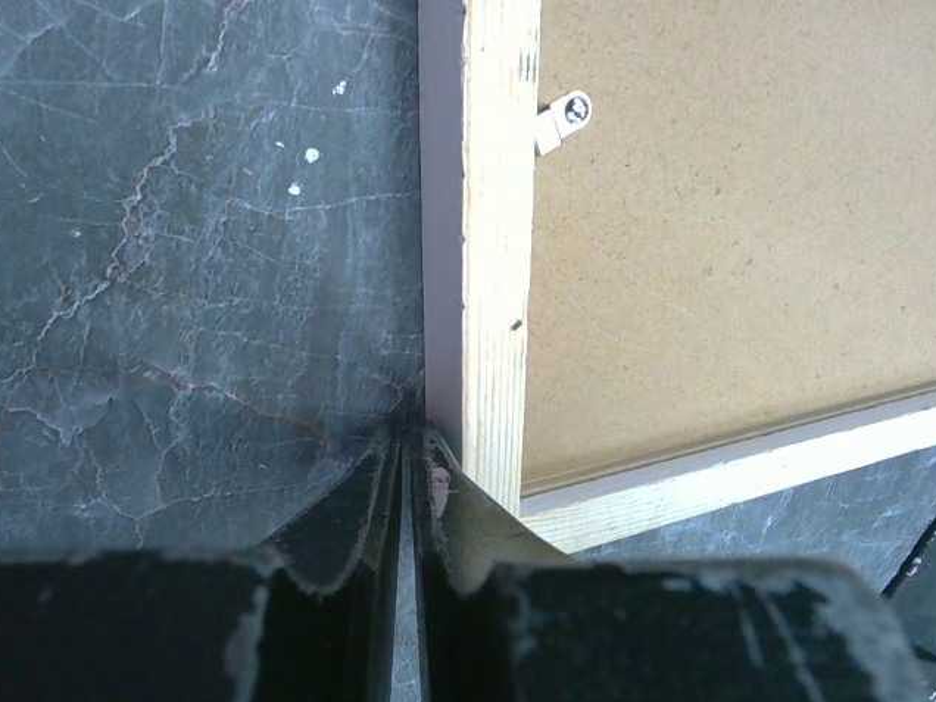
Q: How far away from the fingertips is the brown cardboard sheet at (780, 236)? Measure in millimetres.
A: 114 mm.
